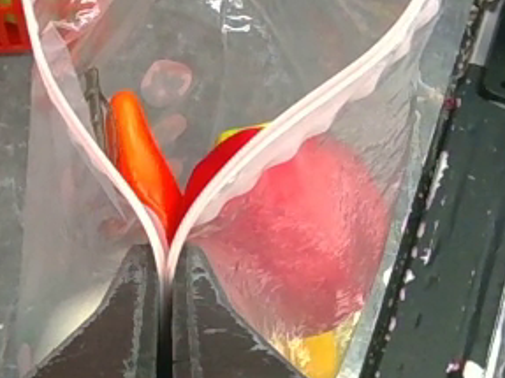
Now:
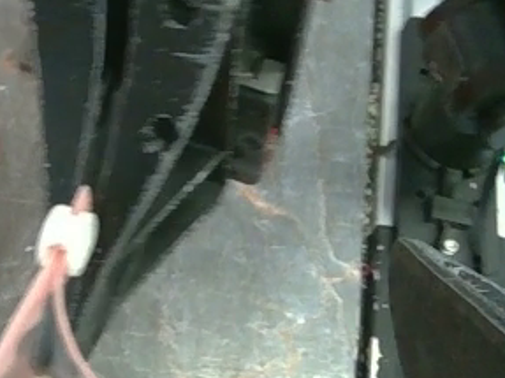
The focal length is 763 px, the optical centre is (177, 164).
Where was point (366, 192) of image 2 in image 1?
[465, 40]
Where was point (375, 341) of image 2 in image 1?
[445, 155]
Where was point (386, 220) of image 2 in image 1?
[478, 61]
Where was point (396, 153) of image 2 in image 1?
[501, 8]
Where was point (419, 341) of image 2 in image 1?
on the gripper
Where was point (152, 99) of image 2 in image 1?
out of view
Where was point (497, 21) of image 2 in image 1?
out of view
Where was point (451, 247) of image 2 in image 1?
out of view
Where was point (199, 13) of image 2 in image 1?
out of view
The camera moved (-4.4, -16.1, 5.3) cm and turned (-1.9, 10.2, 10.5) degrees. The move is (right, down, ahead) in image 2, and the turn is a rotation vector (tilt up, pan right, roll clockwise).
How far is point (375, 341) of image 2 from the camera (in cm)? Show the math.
Same point in image 1: (445, 155)
Lens distortion: small
Corrected for the turn = (445, 155) rotated by (1.9, -10.2, -10.5) degrees = (293, 96)
Parallax in y = 96 - 341 = -245 px
Pixels from centre = 96 - 164 = -68 px
Depth = (focal length × move down - pixels from centre × move ahead) / parallax = (763 × (-16.1) - (-68) × 5.3) / (-245) = (-12284.3 - (-360.4)) / (-245) = -11923.9 / (-245) = 48.7 cm
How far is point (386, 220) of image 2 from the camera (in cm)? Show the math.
Same point in image 1: (478, 61)
Lens distortion: small
Corrected for the turn = (478, 61) rotated by (1.9, -10.2, -10.5) degrees = (307, 2)
Parallax in y = 2 - 220 = -218 px
Pixels from centre = 2 - 164 = -162 px
Depth = (focal length × move down - pixels from centre × move ahead) / parallax = (763 × (-16.1) - (-162) × 5.3) / (-218) = (-12284.3 - (-858.6)) / (-218) = -11425.7 / (-218) = 52.4 cm
